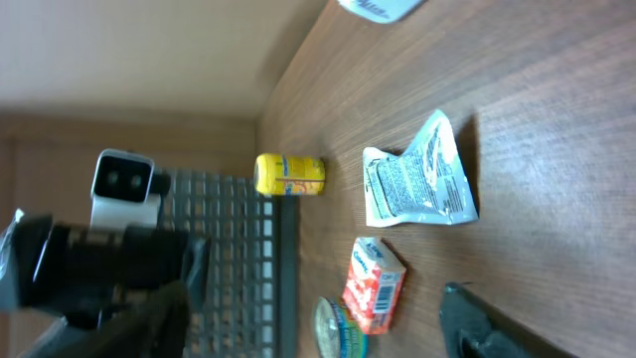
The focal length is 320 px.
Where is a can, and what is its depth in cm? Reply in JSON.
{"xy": [288, 175], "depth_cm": 43.3}
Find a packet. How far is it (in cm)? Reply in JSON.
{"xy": [376, 268], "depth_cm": 27.1}
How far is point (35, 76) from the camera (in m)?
0.691
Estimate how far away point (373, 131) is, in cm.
33.8
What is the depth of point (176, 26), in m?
0.558
